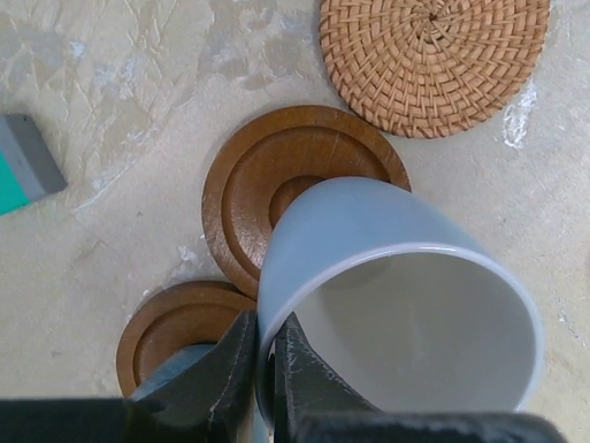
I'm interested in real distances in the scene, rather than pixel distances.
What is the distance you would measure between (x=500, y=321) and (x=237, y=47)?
0.566 ft

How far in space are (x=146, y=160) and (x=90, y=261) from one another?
69mm

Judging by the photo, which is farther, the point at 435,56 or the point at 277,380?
the point at 435,56

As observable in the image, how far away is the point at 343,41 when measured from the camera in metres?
0.22

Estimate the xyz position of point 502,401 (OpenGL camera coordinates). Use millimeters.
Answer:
(64, -55, -134)

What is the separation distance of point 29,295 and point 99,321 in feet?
0.14

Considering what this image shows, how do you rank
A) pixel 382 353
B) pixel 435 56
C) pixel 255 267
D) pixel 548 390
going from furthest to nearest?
pixel 548 390 > pixel 255 267 > pixel 435 56 > pixel 382 353

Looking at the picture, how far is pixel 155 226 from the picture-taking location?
0.810 ft

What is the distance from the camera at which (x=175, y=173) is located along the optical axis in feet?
0.79

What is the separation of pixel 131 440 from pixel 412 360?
0.504 ft

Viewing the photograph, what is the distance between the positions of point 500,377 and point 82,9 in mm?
243

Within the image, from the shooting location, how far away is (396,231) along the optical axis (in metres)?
0.12

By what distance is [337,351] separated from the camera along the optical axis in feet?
0.61

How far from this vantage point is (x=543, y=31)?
21.4cm

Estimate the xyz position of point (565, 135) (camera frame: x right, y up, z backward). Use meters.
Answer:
(0.138, 0.044, -0.230)

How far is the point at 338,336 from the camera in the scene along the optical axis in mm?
196

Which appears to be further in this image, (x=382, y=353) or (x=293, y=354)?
(x=382, y=353)

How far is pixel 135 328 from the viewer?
0.25m

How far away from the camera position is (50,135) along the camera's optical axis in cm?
23.7

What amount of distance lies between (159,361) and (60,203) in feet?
0.35

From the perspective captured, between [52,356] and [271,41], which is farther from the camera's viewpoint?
[52,356]

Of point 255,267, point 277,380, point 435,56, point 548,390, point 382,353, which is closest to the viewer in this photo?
point 277,380

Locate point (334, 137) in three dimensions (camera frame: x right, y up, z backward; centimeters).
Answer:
(1.9, 4.1, -22.4)
